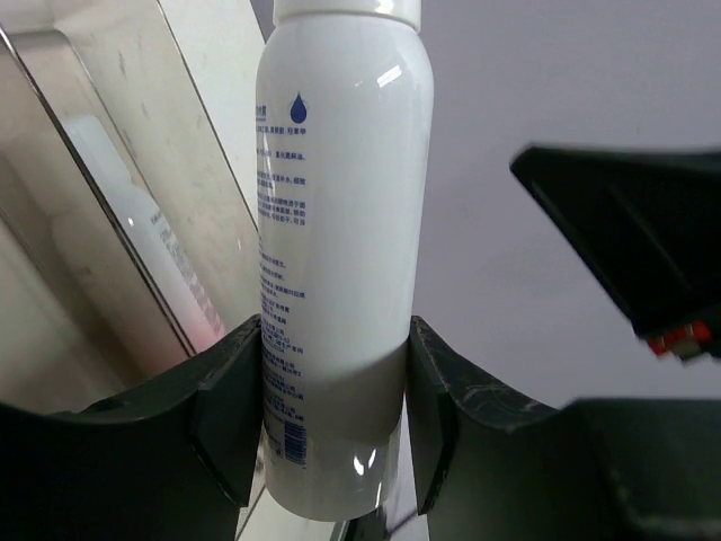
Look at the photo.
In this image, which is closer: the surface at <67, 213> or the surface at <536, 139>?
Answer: The surface at <67, 213>.
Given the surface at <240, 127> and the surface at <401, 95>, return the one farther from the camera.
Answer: The surface at <240, 127>.
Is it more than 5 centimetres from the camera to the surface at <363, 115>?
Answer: Yes.
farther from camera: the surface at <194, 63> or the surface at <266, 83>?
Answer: The surface at <194, 63>.
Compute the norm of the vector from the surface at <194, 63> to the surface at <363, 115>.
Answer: Approximately 25.5 centimetres.
